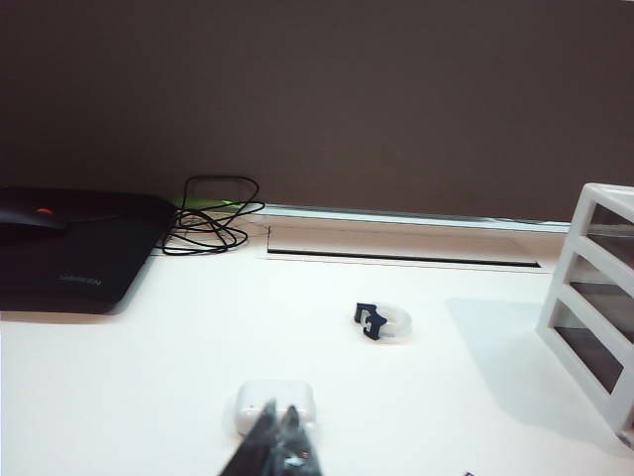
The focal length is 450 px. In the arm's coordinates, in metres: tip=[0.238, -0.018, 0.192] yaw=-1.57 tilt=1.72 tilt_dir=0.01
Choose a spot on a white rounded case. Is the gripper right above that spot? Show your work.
White rounded case: pixel (274, 392)
Where the gripper would land: below the image
Offset right in the image ≈ -0.016 m
Offset up in the image ≈ 0.188 m
Image right, in the arm's axes = (cos(yaw), sin(yaw)) = (cos(-1.57), sin(-1.57)) = (0.001, -1.000)
Image up, in the arm's axes = (-sin(yaw), cos(yaw)) = (1.000, 0.001)
Move = offset right × image right + offset up × image up = -0.016 × (0.001, -1.000) + 0.188 × (1.000, 0.001) = (0.188, 0.016) m
Target = tip + move = (0.238, -0.018) + (0.188, 0.016) = (0.426, -0.002) m
Distance to move = √(0.188² + 0.016²) = 0.189 m
Lined up (within 0.02 m)? 0.189 ≥ 0.02, so no
